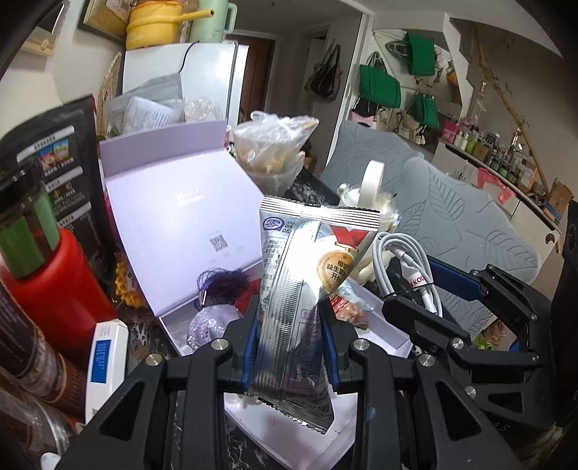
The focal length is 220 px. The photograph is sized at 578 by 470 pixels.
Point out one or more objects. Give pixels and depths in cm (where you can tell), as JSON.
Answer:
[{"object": "red jar", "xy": [46, 289]}, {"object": "blue-and-white carton", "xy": [105, 357]}, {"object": "silver snack packet", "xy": [300, 300], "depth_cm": 8.6}, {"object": "open lilac box", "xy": [382, 333], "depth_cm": 27.5}]

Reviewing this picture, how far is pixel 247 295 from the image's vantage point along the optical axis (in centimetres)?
24.8

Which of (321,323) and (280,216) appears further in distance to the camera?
(280,216)

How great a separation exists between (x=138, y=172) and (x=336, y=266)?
12.47 inches

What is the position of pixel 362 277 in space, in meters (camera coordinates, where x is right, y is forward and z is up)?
(0.097, 0.273, -0.042)

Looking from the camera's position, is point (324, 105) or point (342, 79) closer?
point (342, 79)

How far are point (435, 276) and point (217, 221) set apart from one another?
0.26m

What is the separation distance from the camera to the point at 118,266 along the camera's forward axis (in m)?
0.24

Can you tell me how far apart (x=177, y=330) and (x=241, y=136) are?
34.1 centimetres

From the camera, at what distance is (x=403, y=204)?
1.689ft

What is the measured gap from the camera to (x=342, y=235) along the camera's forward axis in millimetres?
102

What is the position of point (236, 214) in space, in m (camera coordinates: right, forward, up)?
(-0.072, 0.303, 0.042)

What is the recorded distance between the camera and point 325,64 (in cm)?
165.2

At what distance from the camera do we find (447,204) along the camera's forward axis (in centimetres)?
43.9

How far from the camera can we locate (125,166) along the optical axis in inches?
9.75

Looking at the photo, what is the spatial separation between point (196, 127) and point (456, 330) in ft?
1.30

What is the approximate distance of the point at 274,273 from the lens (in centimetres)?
9.3

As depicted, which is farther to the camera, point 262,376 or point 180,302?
point 180,302
